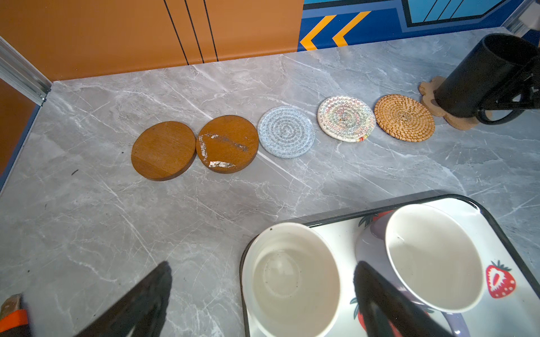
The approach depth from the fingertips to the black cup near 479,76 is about 26 cm.
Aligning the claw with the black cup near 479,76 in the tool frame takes 35 cm right and 7 cm up.
